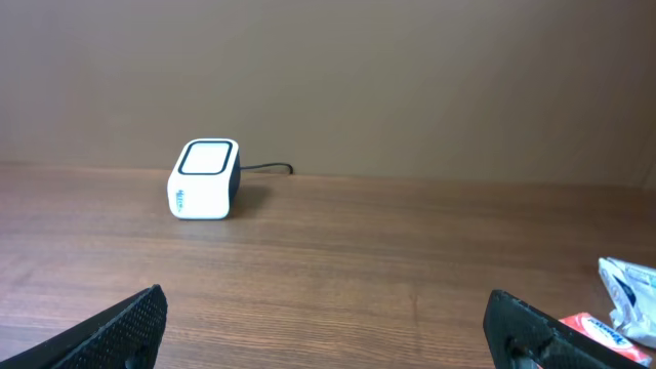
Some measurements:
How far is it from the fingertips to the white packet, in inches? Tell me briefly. 16.4 inches, roughly.
